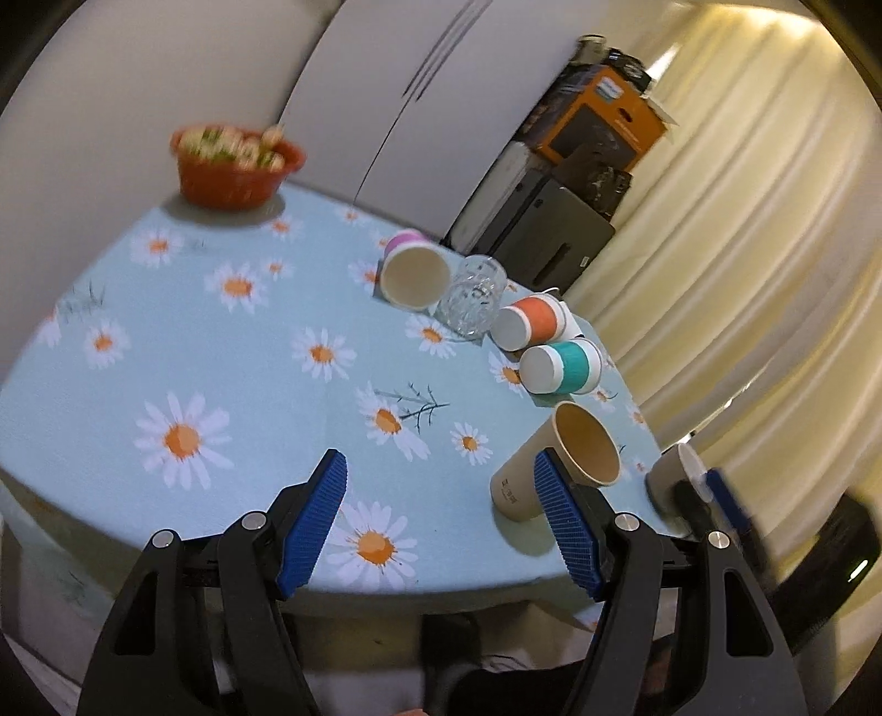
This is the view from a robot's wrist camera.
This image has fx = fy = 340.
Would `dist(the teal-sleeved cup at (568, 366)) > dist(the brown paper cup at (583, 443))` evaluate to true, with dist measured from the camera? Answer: yes
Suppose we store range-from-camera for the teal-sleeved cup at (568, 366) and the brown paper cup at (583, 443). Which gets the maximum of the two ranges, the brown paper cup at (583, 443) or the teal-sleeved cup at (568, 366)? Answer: the teal-sleeved cup
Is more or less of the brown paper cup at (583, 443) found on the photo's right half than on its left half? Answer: more
